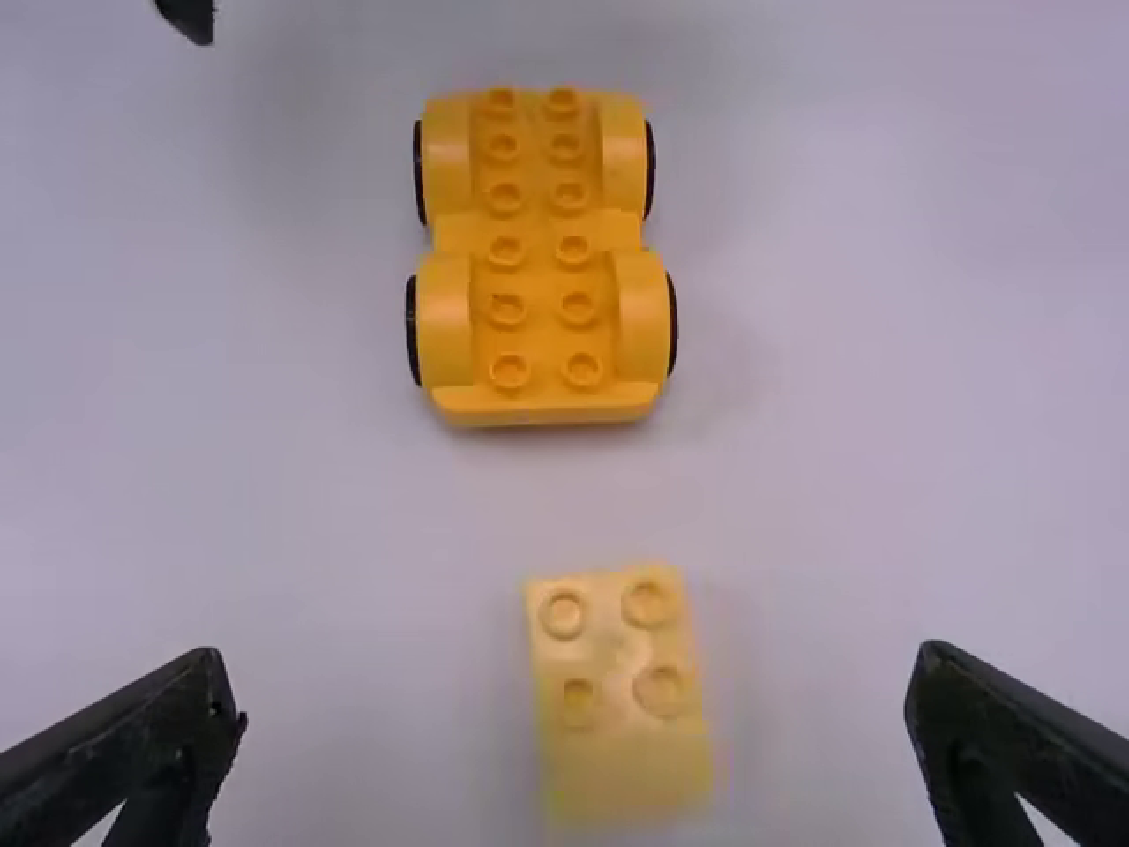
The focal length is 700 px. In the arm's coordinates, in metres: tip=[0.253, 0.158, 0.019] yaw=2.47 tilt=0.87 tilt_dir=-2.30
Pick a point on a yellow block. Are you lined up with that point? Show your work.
Yellow block: pixel (621, 708)
Where the gripper would land, going straight down: (558, 698)
Gap right in the picture ≈ 0.012 m
Gap up in the picture ≈ -0.002 m
Picture right, in the arm's axes = (cos(yaw), sin(yaw)) = (cos(2.47), sin(2.47)) = (-0.783, 0.622)
Picture up, in the arm's axes = (-sin(yaw), cos(yaw)) = (-0.622, -0.783)
Move = gap right × picture right + gap up × picture up = 0.012 × (-0.783, 0.622) + (-0.002) × (-0.622, -0.783) = (-0.008, 0.009) m
Target = tip + move = (0.253, 0.158) + (-0.008, 0.009) = (0.245, 0.167) m
Distance to move = √((-0.008)² + 0.009²) = 0.012 m
Lined up (within 0.02 m)? 0.012 < 0.02, so yes
